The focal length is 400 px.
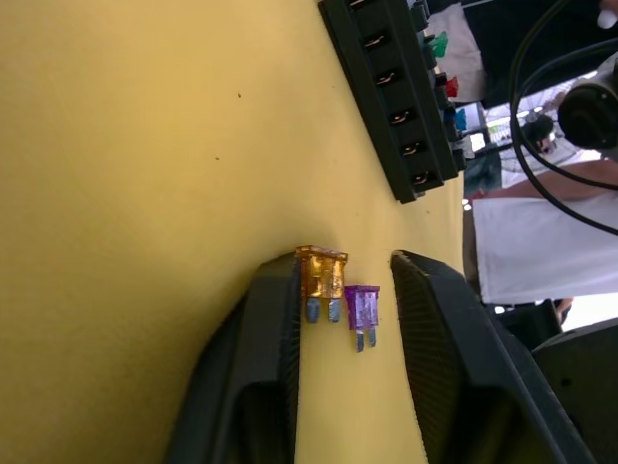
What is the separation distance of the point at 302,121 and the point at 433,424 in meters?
0.085

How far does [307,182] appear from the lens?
11.3cm

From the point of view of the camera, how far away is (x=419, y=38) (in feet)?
0.485

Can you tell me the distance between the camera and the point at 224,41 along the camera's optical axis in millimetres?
91

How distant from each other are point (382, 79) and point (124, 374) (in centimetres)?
13.6

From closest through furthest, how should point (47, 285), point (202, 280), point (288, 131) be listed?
point (47, 285)
point (202, 280)
point (288, 131)

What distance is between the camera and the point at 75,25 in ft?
0.198

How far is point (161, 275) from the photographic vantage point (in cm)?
6.6

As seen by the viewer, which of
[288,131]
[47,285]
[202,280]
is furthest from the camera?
[288,131]

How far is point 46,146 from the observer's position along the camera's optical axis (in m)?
0.054

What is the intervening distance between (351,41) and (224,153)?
87mm

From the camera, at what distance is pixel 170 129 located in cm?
7.3

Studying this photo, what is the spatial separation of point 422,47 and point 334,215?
0.078 metres

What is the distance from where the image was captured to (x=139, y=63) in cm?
6.9

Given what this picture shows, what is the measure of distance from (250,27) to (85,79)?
0.176ft

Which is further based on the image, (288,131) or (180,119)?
(288,131)

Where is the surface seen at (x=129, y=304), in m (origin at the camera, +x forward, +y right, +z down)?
(0.061, -0.028, 0.011)

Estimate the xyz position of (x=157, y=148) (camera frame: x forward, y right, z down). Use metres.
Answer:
(0.070, -0.027, -0.015)

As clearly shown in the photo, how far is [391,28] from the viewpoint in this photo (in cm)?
14.4

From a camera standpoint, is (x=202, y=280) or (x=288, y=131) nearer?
(x=202, y=280)

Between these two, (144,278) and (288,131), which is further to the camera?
(288,131)

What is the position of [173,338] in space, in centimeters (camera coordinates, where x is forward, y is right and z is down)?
(6.5, -2.2, 1.8)

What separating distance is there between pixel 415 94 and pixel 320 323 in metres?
0.101
